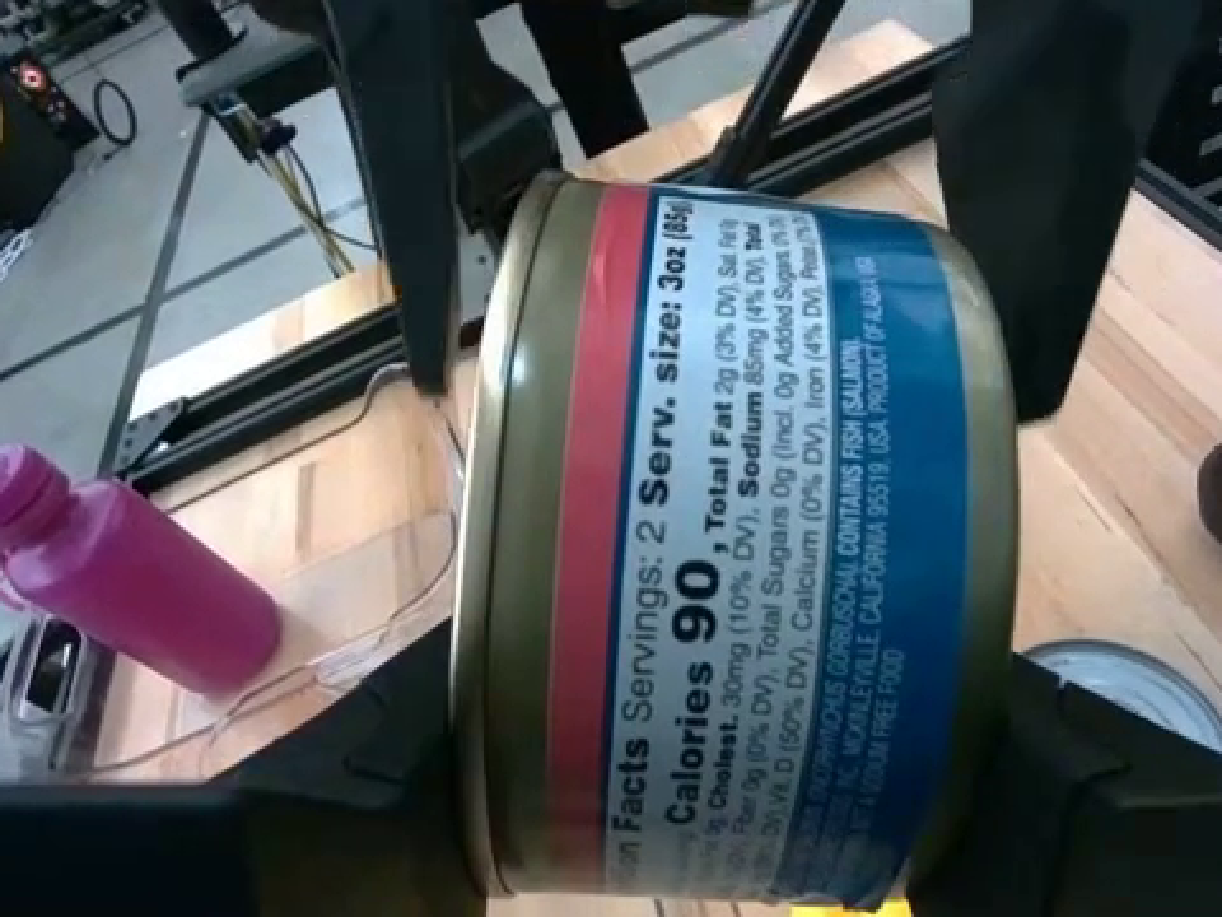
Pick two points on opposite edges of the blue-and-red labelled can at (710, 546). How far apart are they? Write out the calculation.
Physical span ≈ 4.4 cm
Edge pixels: (464, 531), (1013, 565)
Span in the image = √((1013 - 464)² + (565 - 531)²) = 550 px
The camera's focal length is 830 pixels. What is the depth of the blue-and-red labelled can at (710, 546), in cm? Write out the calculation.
Depth = focal length × physical span / span in the image = 830 × 4.4 / 550 = 6.6 cm
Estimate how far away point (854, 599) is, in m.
0.064
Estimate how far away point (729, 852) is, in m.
0.072
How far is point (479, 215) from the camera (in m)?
0.550
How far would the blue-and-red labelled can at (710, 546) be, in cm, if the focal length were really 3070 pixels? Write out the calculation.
Depth = focal length × physical span / span in the image = 3070 × 4.4 / 550 = 24.6 cm
